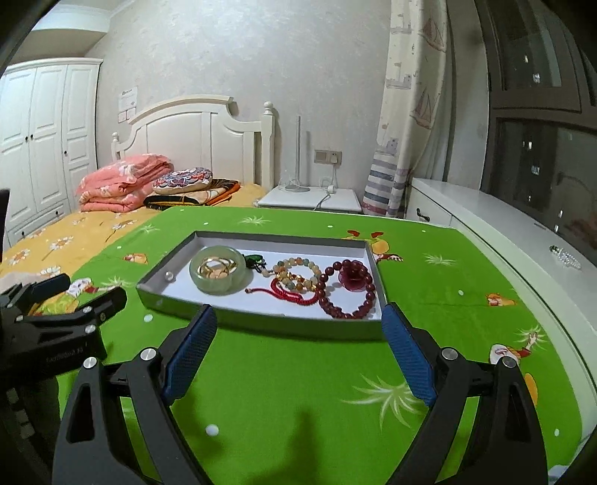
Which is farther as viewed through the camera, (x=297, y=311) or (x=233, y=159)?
(x=233, y=159)

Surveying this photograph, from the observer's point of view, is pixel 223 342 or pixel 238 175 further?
pixel 238 175

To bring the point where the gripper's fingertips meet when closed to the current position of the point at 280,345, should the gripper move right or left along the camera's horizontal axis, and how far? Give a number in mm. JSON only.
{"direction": "left", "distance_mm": 21}

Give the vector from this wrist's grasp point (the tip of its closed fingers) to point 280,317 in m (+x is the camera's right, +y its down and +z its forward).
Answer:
(-0.019, 0.030, 0.081)

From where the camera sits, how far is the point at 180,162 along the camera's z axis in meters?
1.491

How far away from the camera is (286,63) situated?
1.144 meters

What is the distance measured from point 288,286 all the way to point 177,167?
1.665 m

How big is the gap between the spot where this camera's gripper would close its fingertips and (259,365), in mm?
106

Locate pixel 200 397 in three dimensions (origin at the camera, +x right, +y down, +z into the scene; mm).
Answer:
(-86, 131, 155)

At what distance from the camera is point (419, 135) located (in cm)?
78.1

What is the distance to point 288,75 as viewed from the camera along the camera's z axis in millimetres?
1182

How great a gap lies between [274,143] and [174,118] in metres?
0.818

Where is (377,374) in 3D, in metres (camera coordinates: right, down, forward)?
(0.072, 0.119, 0.183)

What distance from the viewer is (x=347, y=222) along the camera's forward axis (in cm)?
51.2

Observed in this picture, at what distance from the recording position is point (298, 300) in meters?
0.268

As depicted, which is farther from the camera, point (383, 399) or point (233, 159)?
point (233, 159)

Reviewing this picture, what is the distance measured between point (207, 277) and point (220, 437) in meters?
0.196

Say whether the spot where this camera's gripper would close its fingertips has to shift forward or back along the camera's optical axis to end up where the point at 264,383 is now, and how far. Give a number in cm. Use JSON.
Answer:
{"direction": "forward", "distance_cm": 4.6}

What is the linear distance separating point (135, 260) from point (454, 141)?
1.211 metres

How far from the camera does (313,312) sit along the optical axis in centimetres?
25.7

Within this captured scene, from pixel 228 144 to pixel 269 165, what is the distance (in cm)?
33.0

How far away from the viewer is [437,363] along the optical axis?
66 millimetres

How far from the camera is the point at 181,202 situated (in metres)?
1.059

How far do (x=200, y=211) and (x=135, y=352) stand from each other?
17.48 inches

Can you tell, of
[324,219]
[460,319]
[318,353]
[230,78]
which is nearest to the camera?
[318,353]

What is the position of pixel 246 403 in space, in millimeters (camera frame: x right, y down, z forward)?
(-44, 130, 156)

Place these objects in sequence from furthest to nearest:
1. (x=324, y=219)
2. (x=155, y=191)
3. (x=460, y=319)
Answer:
(x=155, y=191), (x=324, y=219), (x=460, y=319)
